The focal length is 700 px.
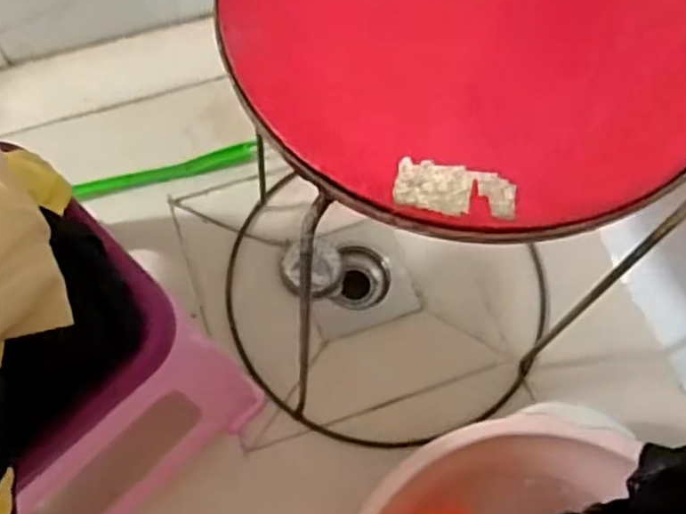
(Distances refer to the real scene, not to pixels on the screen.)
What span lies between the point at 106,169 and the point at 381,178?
572mm

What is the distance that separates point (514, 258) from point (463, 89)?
1.660 ft

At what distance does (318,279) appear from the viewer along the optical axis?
79.9 cm

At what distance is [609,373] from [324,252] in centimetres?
35.7

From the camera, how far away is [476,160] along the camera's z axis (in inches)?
13.24

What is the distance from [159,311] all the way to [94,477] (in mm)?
292

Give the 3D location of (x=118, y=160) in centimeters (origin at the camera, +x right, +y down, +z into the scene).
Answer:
(-26.6, -11.4, 82.5)

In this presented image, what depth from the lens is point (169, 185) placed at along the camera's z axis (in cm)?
83.6

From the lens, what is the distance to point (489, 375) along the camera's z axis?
775mm

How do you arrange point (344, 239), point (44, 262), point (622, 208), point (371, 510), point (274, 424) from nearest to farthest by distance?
point (622, 208), point (44, 262), point (371, 510), point (274, 424), point (344, 239)

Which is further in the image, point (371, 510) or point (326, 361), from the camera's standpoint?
point (326, 361)

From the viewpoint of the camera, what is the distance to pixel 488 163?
0.34 m

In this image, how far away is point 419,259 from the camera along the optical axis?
0.82m

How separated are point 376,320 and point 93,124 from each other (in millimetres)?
411

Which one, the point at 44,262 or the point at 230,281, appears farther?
the point at 230,281

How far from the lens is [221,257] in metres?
0.82

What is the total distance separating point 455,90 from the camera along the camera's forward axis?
13.55 inches

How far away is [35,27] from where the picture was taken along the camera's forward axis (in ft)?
2.86

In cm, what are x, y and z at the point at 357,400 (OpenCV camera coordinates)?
(1.5, 15.4, 75.2)

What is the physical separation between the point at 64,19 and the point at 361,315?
1.733 ft

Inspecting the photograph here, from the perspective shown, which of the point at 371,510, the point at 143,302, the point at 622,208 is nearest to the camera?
the point at 622,208

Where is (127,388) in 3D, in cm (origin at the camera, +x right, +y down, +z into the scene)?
(-14.6, 8.9, 46.8)

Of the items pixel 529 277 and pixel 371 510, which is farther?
pixel 529 277
